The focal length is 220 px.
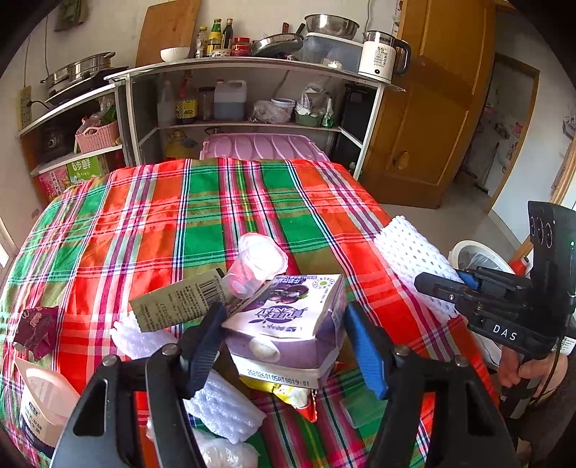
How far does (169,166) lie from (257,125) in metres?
0.82

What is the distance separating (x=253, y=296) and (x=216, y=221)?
138 mm

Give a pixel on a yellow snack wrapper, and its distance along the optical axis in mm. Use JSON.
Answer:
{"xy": [288, 392], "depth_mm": 108}

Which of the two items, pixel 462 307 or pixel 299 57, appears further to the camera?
pixel 299 57

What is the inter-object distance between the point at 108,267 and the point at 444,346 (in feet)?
1.13

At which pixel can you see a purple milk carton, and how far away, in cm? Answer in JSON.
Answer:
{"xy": [288, 317], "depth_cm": 10.0}

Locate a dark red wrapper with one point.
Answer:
[36, 329]

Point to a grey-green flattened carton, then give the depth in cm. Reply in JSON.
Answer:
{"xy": [180, 301], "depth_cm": 13.7}

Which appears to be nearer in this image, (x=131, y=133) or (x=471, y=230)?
(x=131, y=133)

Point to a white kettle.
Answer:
(382,54)

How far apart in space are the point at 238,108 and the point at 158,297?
3.442ft

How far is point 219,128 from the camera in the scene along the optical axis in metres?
0.99

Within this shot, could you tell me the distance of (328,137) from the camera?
1.20 m

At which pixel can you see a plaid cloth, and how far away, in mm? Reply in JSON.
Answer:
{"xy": [151, 230], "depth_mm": 216}

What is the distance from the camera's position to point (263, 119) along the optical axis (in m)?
0.95

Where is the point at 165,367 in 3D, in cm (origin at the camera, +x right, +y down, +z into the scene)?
(-4.2, 4.2, 6.2)

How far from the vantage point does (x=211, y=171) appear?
297 mm

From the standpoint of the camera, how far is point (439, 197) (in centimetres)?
130.4

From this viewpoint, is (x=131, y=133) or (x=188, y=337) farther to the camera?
(x=131, y=133)

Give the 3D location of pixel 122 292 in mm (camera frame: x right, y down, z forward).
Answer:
(-147, 40, 159)

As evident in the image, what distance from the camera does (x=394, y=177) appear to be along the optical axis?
1156mm

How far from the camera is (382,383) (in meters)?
0.06

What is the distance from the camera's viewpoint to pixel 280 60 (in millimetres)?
553
